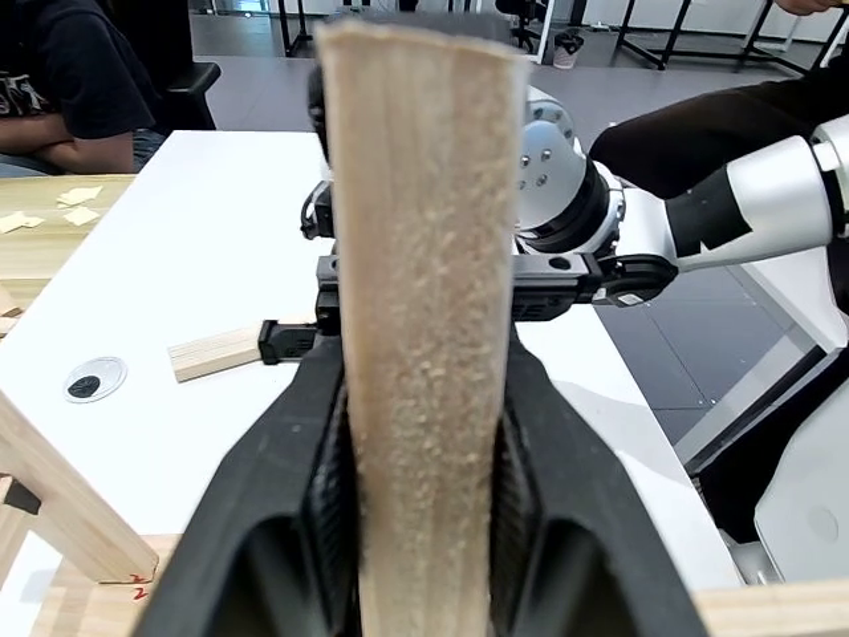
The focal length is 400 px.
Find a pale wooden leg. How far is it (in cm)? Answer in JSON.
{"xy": [422, 105], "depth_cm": 5.2}
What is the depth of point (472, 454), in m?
0.062
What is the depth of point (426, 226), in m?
0.056
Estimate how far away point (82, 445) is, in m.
0.377
